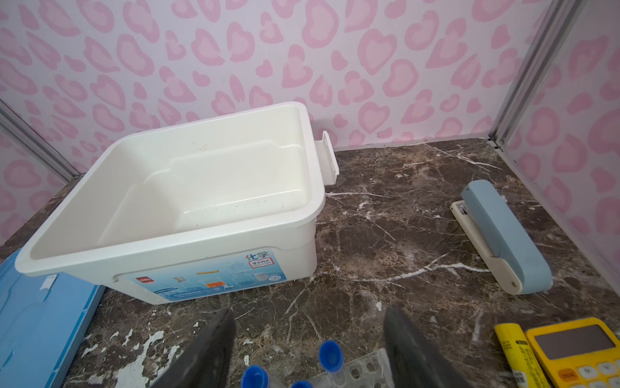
> Compare pixel x=74, y=24 with the stapler at x=504, y=235: which one is closer to the camera?
stapler at x=504, y=235
> Camera distance of pixel x=395, y=346? Give it in m.
0.080
> Measure how far the rack at x=362, y=370 and pixel x=74, y=24 are from each other. Give it in m.
0.741
> Which one's further back, pixel x=539, y=22 or pixel x=233, y=304?
pixel x=539, y=22
> Camera distance of pixel x=143, y=332? Give it in m.
0.324
> Estimate depth: the rack at x=362, y=370. Give it in m.
0.260
> is the camera less than 0.76 metres away from pixel x=369, y=168
Reply YES or NO.
YES
